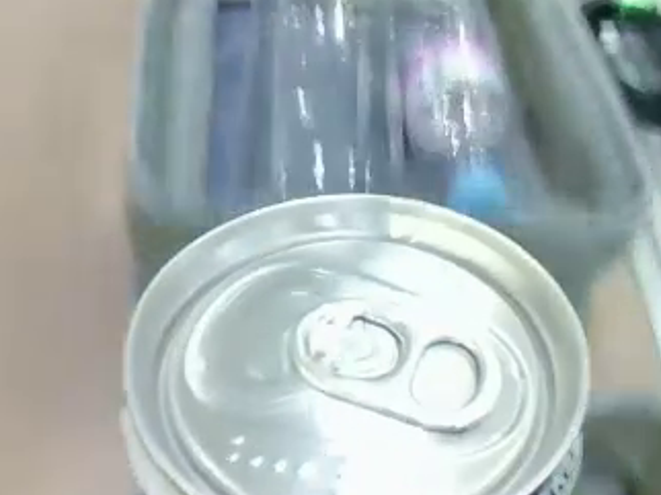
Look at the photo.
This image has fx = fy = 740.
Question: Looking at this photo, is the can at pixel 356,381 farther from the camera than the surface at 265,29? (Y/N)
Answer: N.

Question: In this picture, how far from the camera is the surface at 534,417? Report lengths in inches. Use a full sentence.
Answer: Measured from the camera, the surface at 534,417 is 3.7 in away.

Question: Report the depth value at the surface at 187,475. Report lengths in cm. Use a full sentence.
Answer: From the lens, the surface at 187,475 is about 9.1 cm away.

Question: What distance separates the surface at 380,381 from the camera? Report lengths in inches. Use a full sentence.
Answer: The camera sees the surface at 380,381 at a depth of 3.9 in.

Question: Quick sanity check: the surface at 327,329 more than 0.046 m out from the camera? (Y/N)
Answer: Y.

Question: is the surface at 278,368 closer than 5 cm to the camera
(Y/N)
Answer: N.

